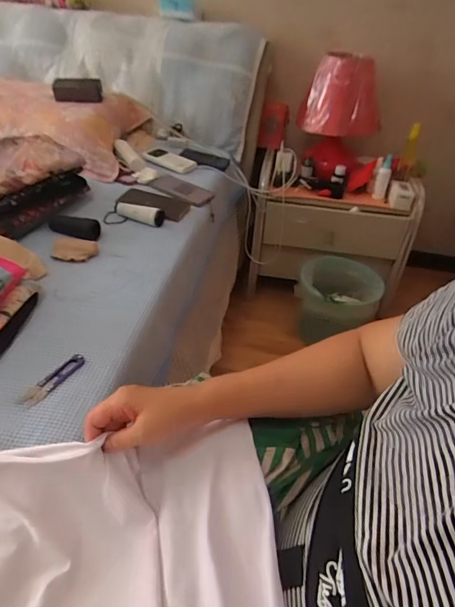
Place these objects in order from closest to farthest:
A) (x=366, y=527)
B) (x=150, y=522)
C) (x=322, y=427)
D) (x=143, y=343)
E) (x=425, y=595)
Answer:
(x=425, y=595) < (x=366, y=527) < (x=150, y=522) < (x=322, y=427) < (x=143, y=343)

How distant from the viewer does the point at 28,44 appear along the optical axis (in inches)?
51.05

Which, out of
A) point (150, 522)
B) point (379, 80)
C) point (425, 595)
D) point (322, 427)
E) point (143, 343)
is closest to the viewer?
point (425, 595)

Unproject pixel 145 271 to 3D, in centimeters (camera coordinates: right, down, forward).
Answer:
(-15.7, -6.0, 77.0)

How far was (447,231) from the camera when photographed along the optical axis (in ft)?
4.942

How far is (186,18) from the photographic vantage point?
1.213 metres

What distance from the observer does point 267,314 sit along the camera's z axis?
1420mm

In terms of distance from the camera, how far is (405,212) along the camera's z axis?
1.220 meters

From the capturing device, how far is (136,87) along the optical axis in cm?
123.2

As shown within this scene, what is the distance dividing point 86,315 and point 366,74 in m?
1.080

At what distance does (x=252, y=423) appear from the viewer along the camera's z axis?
471 mm

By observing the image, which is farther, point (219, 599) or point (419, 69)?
point (419, 69)

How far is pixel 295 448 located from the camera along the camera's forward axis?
17.65 inches

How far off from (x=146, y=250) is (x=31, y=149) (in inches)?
13.79

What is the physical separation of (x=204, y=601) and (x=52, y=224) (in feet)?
2.456

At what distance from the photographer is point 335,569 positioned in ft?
1.033

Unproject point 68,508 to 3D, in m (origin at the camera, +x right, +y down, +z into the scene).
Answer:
(-0.169, 0.218, 0.428)

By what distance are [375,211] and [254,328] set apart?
0.538m

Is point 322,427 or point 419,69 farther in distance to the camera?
point 419,69

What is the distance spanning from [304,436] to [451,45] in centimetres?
131.5

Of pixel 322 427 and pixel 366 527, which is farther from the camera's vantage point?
pixel 322 427

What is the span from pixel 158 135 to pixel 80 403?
100.6cm

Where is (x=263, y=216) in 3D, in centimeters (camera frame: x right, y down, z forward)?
(11.3, -27.5, 127.7)
